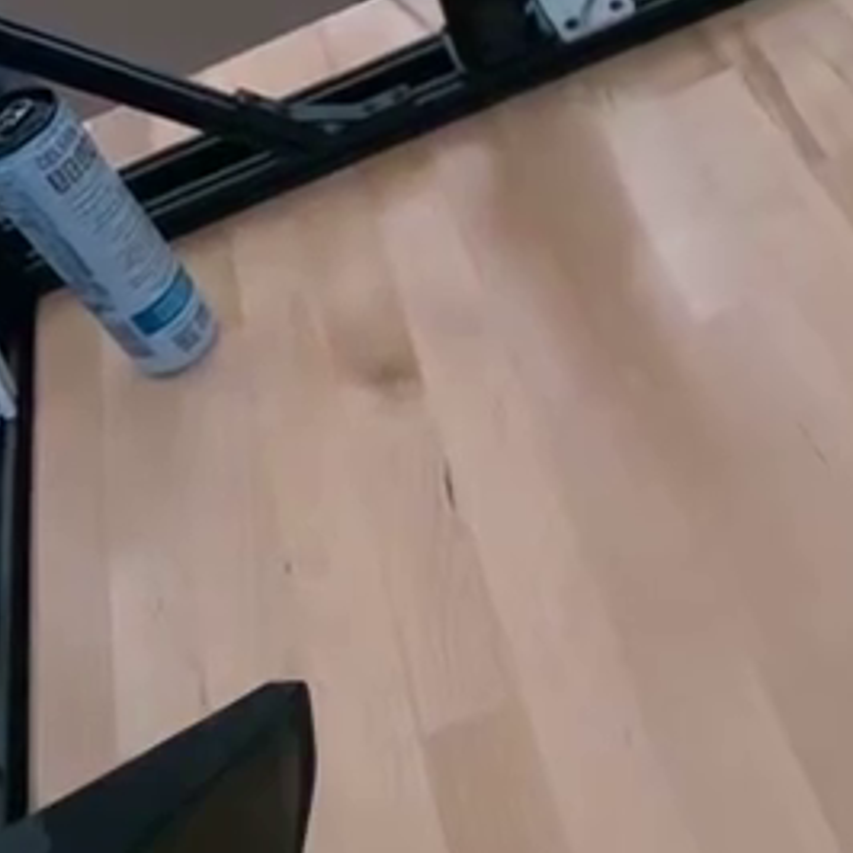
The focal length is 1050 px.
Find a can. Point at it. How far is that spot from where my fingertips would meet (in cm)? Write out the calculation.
Where the fingertips would meet: at (633, 740), depth ~ 10.9 cm
Can: at (49, 181), depth ~ 50.2 cm
Forward = object depth - fingertip depth = 50.2 - 10.9 = 39.3 cm
Right of the fingertips ~ -24.3 cm
Down from the fingertips ~ -20.2 cm
Straight-line distance = sqrt(forward**2 + right**2 + down**2) = sqrt(39.3**2 + (-24.3)**2 + (-20.2)**2) = 50.4 cm
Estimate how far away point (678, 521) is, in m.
0.469
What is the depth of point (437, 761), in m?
0.438
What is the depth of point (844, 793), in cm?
38.8
